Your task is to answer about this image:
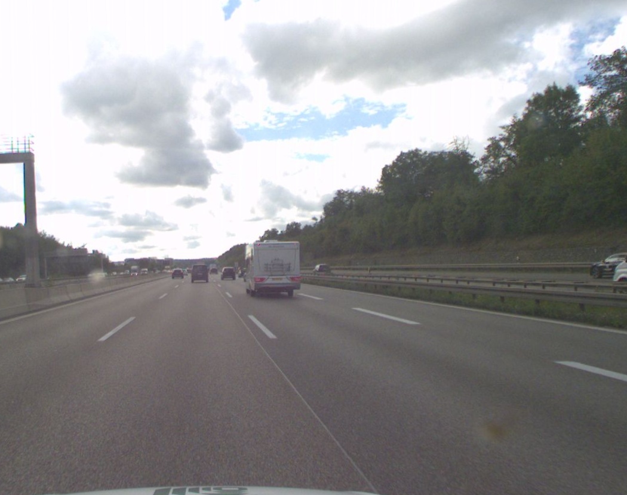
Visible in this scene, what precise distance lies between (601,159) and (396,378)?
4749 cm

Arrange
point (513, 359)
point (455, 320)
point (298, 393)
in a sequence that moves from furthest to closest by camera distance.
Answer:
1. point (455, 320)
2. point (513, 359)
3. point (298, 393)

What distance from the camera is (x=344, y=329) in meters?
14.0

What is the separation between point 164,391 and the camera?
6.81m

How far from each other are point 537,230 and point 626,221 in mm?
10230

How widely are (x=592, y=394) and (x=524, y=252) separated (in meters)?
49.2

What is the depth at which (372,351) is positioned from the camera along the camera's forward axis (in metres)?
10.3

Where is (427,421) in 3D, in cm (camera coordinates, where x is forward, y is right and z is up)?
(573, 99, -163)

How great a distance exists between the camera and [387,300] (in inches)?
985

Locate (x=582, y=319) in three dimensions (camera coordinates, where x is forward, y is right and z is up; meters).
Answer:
(15.95, 6.32, -1.80)

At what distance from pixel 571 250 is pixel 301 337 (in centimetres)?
4055

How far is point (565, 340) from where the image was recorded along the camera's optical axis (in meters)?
12.1

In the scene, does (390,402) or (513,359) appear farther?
(513,359)

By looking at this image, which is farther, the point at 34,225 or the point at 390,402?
the point at 34,225

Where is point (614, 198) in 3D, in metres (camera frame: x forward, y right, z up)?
(46.06, 20.11, 3.24)

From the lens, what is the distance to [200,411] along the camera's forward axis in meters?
5.94

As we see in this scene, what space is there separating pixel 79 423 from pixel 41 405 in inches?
36.5

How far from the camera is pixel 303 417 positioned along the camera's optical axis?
580cm

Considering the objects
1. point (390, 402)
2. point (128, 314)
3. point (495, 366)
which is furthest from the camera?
point (128, 314)

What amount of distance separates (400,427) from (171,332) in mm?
8812

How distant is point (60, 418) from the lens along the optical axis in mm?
5404

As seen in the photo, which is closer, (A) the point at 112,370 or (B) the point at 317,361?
(A) the point at 112,370

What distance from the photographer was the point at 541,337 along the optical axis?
12.5 m
